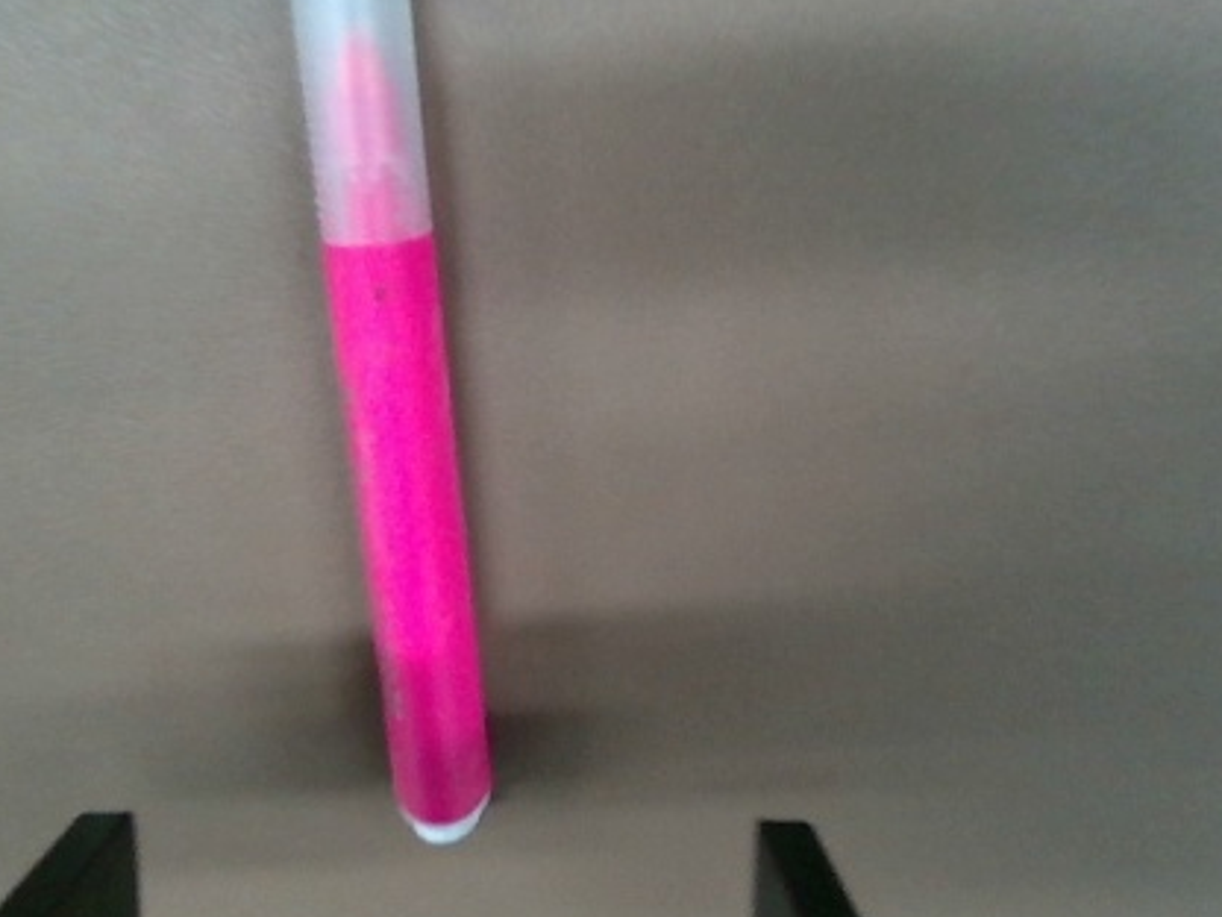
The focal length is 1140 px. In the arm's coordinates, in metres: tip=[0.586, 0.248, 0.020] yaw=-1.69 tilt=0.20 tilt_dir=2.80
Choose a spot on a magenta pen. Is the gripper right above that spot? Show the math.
Magenta pen: pixel (353, 16)
Going straight down, the gripper lands at: (467, 793)
Offset right in the picture ≈ -0.011 m
Offset up in the picture ≈ 0.114 m
Picture right, in the arm's axes = (cos(yaw), sin(yaw)) = (cos(-1.69), sin(-1.69)) = (-0.119, -0.993)
Picture up, in the arm's axes = (-sin(yaw), cos(yaw)) = (0.993, -0.119)
Move = offset right × picture right + offset up × picture up = -0.011 × (-0.119, -0.993) + 0.114 × (0.993, -0.119) = (0.115, -0.003) m
New position = tip + move = (0.586, 0.248) + (0.115, -0.003) = (0.701, 0.245) m
Distance to move = √(0.115² + (-0.003)²) = 0.115 m
Lined up (within 0.02 m)? 0.115 ≥ 0.02, so no
